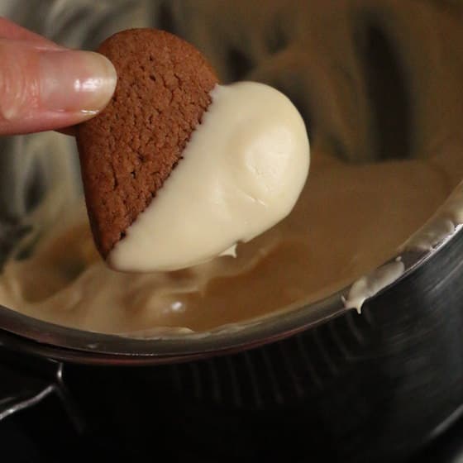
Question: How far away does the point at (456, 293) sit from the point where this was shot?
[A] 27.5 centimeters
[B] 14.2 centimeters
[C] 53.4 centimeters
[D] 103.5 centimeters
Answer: A

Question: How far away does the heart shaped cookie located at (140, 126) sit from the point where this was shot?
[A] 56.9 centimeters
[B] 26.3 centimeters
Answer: B

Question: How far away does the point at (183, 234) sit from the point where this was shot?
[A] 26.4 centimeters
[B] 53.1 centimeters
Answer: A

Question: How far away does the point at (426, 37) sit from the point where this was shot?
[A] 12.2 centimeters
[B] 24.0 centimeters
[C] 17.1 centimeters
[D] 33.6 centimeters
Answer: D

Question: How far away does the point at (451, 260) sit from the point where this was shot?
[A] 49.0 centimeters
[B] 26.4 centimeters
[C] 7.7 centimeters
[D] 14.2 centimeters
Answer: B

